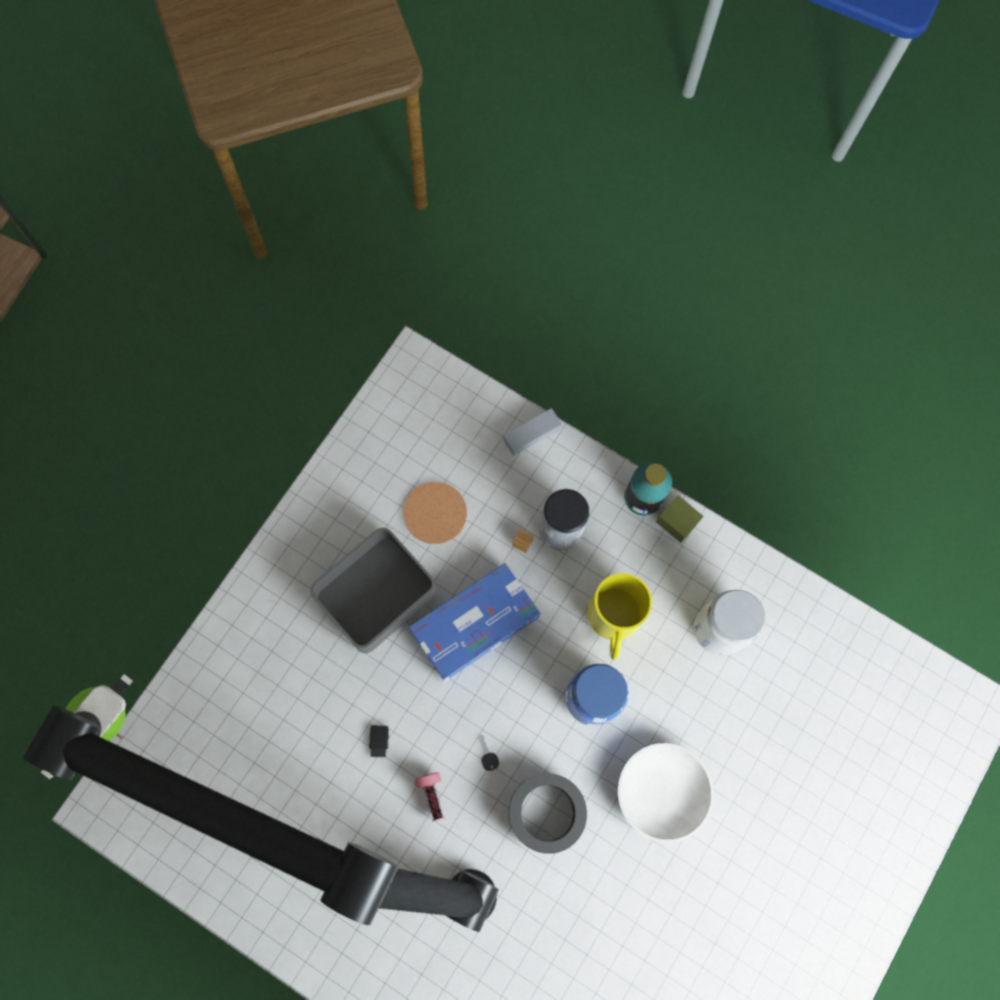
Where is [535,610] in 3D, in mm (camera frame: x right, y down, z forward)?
(52, 162, 1636)

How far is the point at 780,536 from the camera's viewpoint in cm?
236.3

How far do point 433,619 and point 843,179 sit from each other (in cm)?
160.0

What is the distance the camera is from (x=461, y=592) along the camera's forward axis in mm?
1641

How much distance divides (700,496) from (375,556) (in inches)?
36.67

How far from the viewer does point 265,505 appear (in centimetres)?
235.6

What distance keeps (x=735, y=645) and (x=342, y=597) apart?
57.9 cm

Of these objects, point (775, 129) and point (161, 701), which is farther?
point (775, 129)

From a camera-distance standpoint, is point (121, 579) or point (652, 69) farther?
point (652, 69)

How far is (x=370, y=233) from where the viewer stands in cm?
252.7

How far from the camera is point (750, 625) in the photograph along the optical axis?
5.071 ft

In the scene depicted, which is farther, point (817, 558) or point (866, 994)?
point (817, 558)

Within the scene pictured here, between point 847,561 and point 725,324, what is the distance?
58.5cm

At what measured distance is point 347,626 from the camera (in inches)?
65.40

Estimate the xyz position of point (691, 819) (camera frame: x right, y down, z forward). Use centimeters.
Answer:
(27.2, 45.4, 158.5)

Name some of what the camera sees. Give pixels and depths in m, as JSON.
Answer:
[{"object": "coaster", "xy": [435, 512], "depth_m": 1.709}, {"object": "jar", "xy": [597, 694], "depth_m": 1.522}]

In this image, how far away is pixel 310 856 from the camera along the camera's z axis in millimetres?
1076

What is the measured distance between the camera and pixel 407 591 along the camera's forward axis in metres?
1.677
